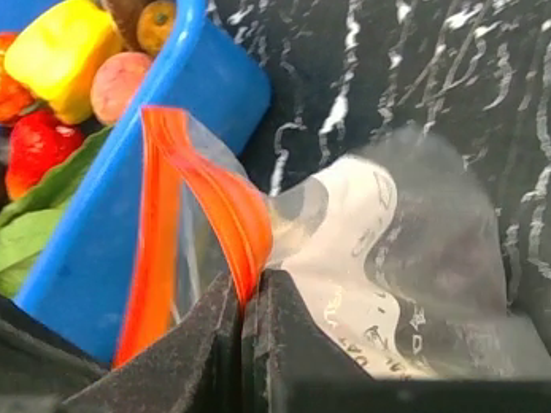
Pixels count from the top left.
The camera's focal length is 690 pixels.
**What distance is pixel (x=7, y=167) from the camera at (metres)? No need to be exact. Just the number.**
0.59

**Work out how far pixel (x=488, y=0) is from the camera's viewpoint. I need it in metres. No need to be exact. Just the number.**
0.42

**For this image, is pixel (x=527, y=165) less than 0.2 m away from the camera?**
No.

